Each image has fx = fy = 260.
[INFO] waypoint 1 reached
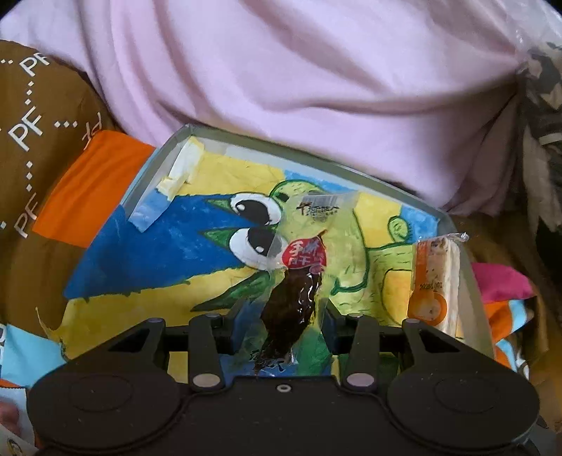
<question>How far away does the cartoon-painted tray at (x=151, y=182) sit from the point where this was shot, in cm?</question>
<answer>The scene depth at the cartoon-painted tray at (x=151, y=182) is 19.9 centimetres.</answer>
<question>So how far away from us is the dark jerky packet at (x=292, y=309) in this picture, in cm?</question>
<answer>The dark jerky packet at (x=292, y=309) is at a depth of 14.1 centimetres.</answer>
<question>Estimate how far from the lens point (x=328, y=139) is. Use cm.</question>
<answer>The image puts point (x=328, y=139) at a depth of 26.8 centimetres.</answer>
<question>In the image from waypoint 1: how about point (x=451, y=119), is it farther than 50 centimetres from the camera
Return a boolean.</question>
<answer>False</answer>
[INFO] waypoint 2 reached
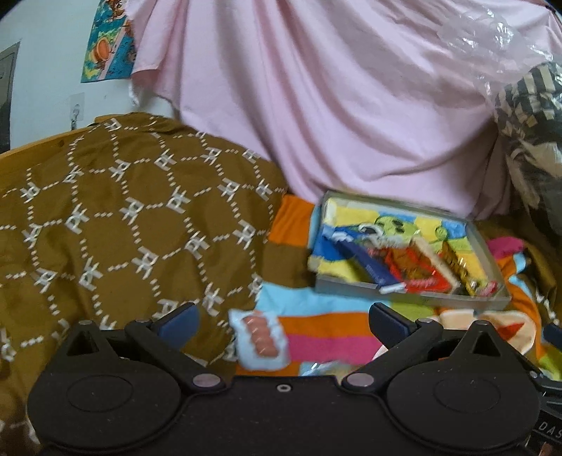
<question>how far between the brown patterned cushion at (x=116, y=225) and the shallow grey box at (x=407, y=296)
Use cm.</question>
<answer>The 3D distance between the brown patterned cushion at (x=116, y=225) and the shallow grey box at (x=407, y=296) comes to 40.2 centimetres.</answer>
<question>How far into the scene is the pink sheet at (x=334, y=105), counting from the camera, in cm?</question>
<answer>From where the picture was taken, the pink sheet at (x=334, y=105) is about 47.3 centimetres away.</answer>
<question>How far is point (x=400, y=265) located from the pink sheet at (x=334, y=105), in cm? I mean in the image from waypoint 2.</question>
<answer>The 3D distance between point (x=400, y=265) and the pink sheet at (x=334, y=105) comes to 33.4 centimetres.</answer>
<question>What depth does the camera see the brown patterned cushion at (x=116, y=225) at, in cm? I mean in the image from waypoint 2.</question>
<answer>Looking through the camera, the brown patterned cushion at (x=116, y=225) is about 27.9 centimetres away.</answer>
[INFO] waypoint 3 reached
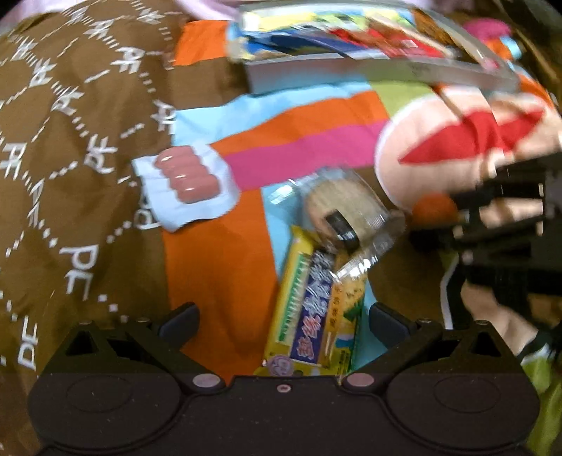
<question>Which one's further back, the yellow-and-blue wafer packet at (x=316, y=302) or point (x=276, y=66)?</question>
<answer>Of the yellow-and-blue wafer packet at (x=316, y=302) and point (x=276, y=66), the more distant from the viewpoint is point (x=276, y=66).</answer>
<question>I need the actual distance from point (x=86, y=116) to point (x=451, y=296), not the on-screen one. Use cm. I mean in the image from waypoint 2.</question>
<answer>Going straight from point (x=86, y=116) to point (x=451, y=296) covers 93.3 centimetres.</answer>
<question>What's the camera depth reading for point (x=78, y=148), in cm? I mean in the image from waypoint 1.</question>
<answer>Point (x=78, y=148) sits 16.9 centimetres from the camera.</answer>
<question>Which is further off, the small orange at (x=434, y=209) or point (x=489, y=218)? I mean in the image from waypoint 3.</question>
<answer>For the small orange at (x=434, y=209) versus point (x=489, y=218), the deeper object is point (x=489, y=218).</answer>
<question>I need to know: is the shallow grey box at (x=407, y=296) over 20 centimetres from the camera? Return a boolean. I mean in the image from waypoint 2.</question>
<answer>True</answer>
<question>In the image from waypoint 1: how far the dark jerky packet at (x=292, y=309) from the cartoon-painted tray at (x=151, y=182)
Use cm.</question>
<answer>The straight-line distance between the dark jerky packet at (x=292, y=309) and the cartoon-painted tray at (x=151, y=182) is 15.6 centimetres.</answer>
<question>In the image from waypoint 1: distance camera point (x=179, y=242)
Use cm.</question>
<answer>The camera sees point (x=179, y=242) at a depth of 20.0 centimetres.</answer>
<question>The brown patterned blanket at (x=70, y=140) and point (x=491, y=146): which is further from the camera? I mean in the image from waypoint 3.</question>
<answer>For the brown patterned blanket at (x=70, y=140) versus point (x=491, y=146), the deeper object is point (x=491, y=146).</answer>
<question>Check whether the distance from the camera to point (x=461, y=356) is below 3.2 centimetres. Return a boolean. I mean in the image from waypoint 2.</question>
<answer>False</answer>
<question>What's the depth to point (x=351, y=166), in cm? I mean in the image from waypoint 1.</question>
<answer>The image puts point (x=351, y=166) at a depth of 28.5 centimetres.</answer>
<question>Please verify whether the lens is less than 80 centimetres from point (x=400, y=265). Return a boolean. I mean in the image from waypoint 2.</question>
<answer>True</answer>
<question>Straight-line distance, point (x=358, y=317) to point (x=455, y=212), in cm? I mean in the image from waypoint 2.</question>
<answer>Taking depth into account, point (x=358, y=317) and point (x=455, y=212) are 38.5 centimetres apart.</answer>
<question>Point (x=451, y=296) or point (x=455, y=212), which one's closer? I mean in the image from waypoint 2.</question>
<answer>Depth-wise, of point (x=455, y=212) and point (x=451, y=296), the nearer is point (x=451, y=296).</answer>
